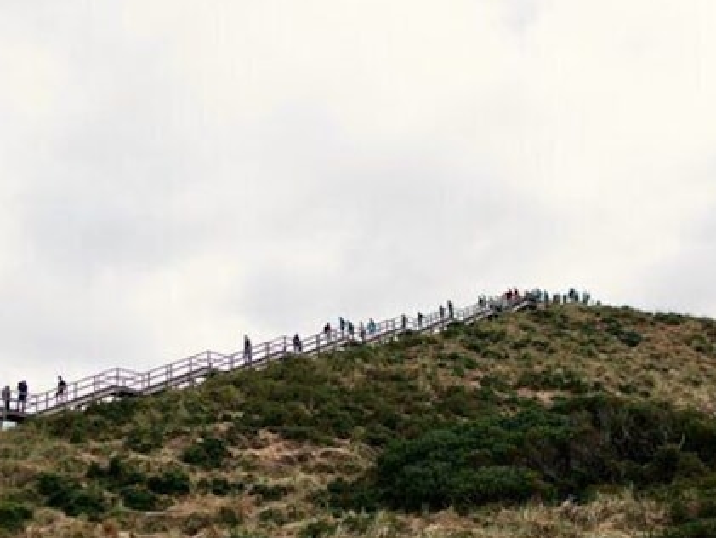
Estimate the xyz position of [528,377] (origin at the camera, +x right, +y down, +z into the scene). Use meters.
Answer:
(7.90, 5.12, 39.12)

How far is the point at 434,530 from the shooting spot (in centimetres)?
1874

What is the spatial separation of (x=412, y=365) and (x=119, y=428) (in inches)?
615

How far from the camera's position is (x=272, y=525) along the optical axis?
21199 millimetres

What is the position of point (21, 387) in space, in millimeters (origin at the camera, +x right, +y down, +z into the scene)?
(-12446, 4422, 30629)

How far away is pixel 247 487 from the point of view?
2477 cm

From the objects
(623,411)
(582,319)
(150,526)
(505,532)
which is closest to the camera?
(505,532)

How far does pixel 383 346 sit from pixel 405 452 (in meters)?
18.0

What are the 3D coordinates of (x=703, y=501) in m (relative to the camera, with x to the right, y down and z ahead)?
(7.61, 5.15, 18.35)

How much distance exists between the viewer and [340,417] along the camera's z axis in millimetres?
31514

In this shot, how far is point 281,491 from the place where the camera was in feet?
80.2

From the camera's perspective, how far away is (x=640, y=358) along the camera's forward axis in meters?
44.7

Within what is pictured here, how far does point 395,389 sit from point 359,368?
10.5 feet

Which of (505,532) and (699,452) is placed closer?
(505,532)

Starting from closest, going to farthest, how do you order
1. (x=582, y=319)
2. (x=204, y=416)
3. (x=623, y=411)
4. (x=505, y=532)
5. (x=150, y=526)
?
(x=505, y=532), (x=150, y=526), (x=623, y=411), (x=204, y=416), (x=582, y=319)

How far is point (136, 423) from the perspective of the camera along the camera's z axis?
1166 inches

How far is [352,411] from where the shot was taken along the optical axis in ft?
107

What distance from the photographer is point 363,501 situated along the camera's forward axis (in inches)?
911

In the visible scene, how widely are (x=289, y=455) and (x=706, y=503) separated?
45.6 feet

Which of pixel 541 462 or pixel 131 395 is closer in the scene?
pixel 541 462

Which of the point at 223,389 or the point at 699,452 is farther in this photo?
the point at 223,389

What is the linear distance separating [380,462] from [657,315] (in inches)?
1342

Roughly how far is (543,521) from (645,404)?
996cm
